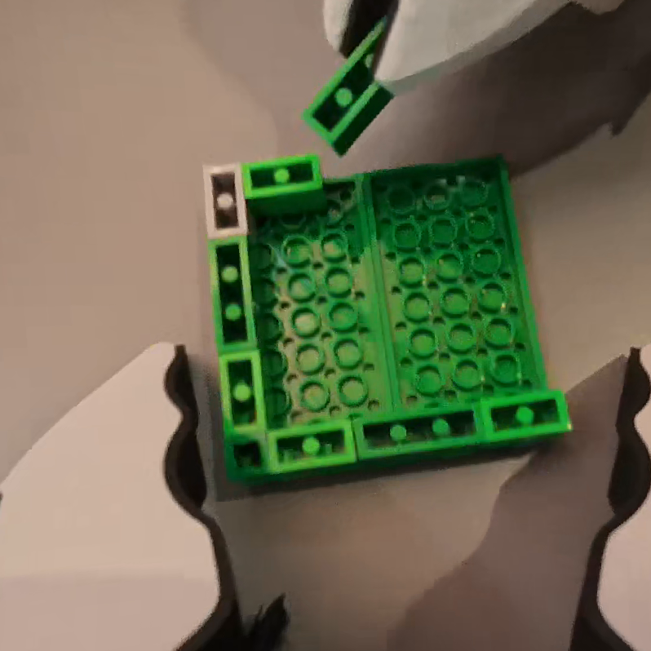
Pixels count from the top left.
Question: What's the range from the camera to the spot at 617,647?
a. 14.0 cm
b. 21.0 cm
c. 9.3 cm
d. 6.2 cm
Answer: d. 6.2 cm

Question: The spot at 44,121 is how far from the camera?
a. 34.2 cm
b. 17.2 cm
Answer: b. 17.2 cm

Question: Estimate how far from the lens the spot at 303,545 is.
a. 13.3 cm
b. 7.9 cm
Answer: a. 13.3 cm

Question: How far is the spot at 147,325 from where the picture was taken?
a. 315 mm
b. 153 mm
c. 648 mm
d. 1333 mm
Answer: b. 153 mm

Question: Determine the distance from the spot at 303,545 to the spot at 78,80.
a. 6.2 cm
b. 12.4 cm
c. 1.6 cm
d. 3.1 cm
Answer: b. 12.4 cm

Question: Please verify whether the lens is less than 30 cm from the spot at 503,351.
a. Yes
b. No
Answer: a. Yes

